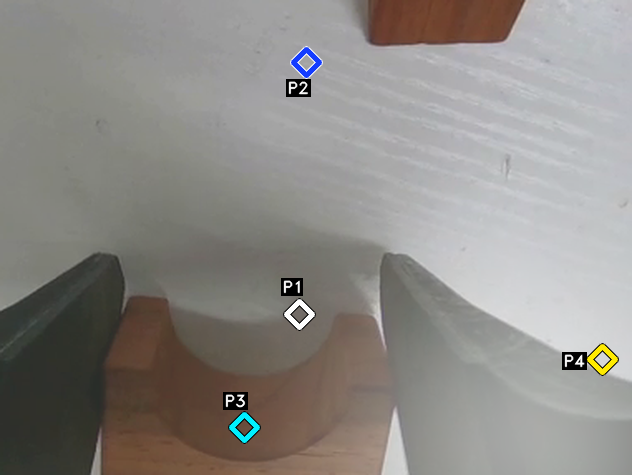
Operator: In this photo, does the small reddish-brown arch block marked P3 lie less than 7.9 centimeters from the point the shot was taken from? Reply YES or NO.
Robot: NO.
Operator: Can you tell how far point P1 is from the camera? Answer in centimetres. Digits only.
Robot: 15.5
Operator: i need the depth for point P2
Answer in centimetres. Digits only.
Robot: 13.2
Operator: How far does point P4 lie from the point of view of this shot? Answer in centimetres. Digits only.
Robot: 16.6
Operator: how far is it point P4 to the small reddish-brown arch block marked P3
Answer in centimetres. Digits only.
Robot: 9.0
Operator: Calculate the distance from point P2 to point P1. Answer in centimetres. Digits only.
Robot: 5.9
